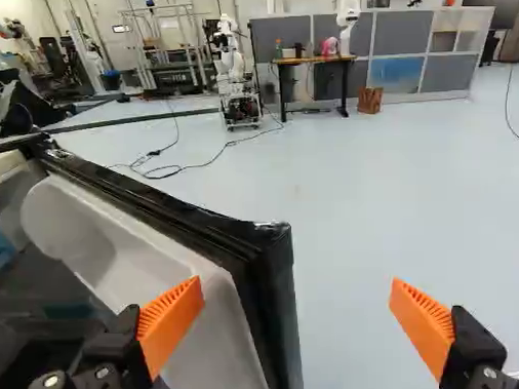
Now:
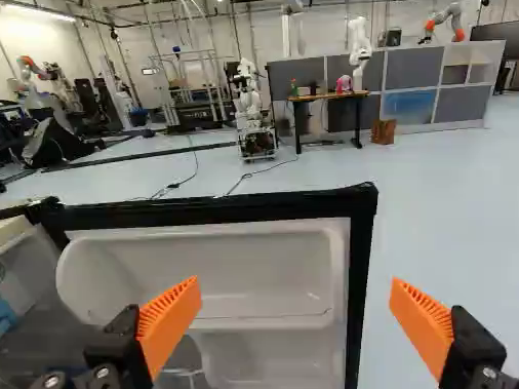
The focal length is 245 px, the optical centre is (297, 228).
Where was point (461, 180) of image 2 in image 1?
[441, 149]
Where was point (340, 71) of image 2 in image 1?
[326, 32]
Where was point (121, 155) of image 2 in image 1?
[95, 121]
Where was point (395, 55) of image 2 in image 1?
[384, 18]
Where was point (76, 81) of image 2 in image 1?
[41, 40]
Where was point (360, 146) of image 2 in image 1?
[346, 115]
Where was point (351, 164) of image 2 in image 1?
[336, 134]
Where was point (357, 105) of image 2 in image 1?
[344, 71]
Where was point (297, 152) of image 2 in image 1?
[283, 120]
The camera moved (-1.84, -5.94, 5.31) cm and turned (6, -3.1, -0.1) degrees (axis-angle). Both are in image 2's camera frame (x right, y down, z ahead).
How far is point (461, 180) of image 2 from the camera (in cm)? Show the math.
Same point in image 1: (441, 149)
Lens distortion: small
With the camera's turn undone = (441, 149) rotated by (-6, 3.1, 0.1) degrees = (455, 175)
Shift in x = 455 - 461 = -6 px, too small to triangulate
Estimated depth ≈ 231.6 cm
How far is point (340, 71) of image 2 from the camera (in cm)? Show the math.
Same point in image 1: (326, 32)
Lens distortion: small
With the camera's turn undone = (326, 32) rotated by (-6, 3.1, 0.1) degrees = (337, 70)
Shift in x = 337 - 340 = -3 px, too small to triangulate
Estimated depth ≈ 336.9 cm
